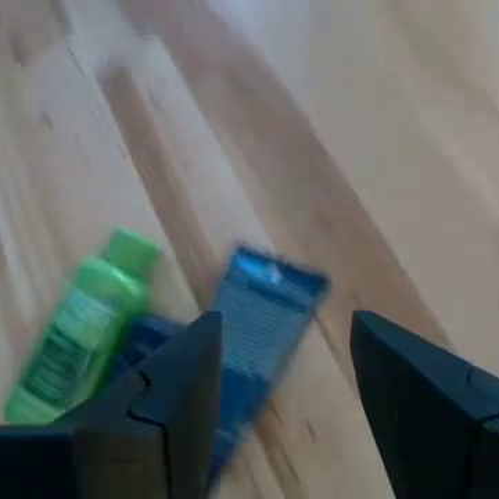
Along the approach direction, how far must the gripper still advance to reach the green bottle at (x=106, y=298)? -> 3.1 in
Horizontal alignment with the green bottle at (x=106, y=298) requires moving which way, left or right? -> left
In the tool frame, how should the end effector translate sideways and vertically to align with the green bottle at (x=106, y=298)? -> left by 2.9 in, down by 1.3 in
